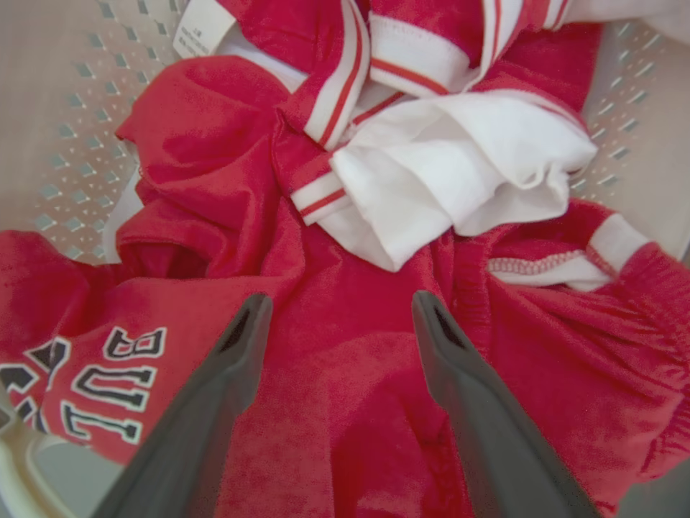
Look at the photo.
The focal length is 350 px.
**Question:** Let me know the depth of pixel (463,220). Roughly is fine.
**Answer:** 0.13 m

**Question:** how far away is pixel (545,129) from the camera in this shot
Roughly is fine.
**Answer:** 0.13 m

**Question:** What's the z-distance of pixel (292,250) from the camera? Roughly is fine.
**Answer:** 0.14 m

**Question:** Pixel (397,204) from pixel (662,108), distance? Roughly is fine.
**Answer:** 0.11 m

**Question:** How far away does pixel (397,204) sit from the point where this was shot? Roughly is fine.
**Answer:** 0.13 m

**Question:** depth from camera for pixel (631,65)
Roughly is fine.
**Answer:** 0.15 m

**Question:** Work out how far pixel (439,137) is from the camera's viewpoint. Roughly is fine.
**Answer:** 0.13 m

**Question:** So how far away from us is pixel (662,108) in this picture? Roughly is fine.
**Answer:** 0.13 m

